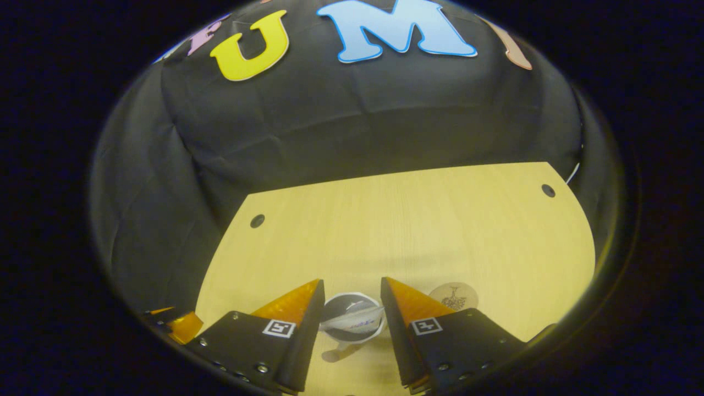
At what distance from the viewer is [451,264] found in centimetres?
25.1

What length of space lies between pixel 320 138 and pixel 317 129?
38 mm

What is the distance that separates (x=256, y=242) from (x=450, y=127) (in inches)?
25.16

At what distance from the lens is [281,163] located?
2.027 ft

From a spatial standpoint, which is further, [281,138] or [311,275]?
[281,138]

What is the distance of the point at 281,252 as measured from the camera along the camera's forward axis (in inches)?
15.06

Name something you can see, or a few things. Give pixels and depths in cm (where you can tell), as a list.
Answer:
- white toothpaste tube [355, 319]
- round printed coaster [454, 295]: 21.1 cm

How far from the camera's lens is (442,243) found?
0.28m

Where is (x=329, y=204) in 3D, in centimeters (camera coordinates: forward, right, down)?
(45.2, -4.3, -3.1)

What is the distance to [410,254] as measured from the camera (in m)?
0.29

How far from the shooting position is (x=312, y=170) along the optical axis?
62.6cm

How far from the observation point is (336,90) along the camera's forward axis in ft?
1.26

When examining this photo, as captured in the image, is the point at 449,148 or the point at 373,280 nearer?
the point at 373,280

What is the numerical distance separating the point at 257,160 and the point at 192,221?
603 mm

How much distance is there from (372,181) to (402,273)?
289 millimetres

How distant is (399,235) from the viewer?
325mm

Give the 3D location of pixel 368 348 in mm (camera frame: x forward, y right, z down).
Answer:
(191, 31, 220)

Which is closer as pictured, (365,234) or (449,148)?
(365,234)
